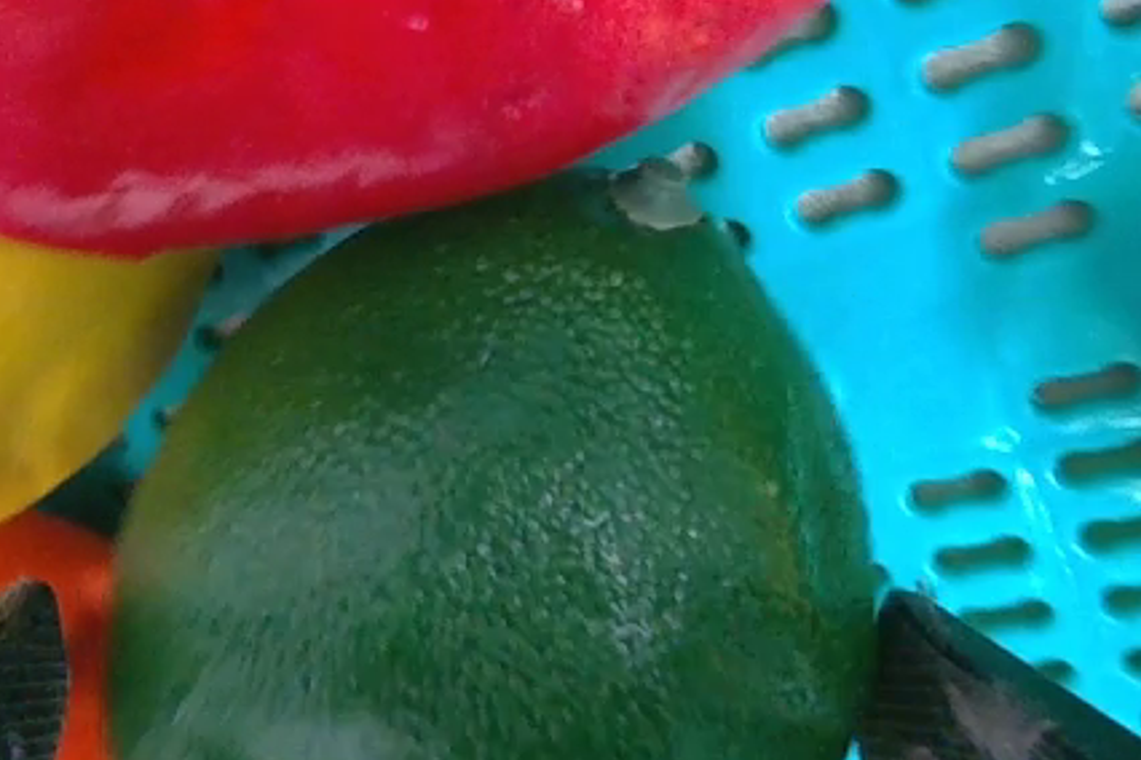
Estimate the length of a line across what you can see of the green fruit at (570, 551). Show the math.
Physical size ≈ 6.3 cm
Opposite edges: (116, 551), (871, 551)
Size in pixels = 871 - 116 = 755 px
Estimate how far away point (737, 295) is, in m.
0.083
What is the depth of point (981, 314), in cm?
10.7
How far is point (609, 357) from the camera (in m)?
0.075
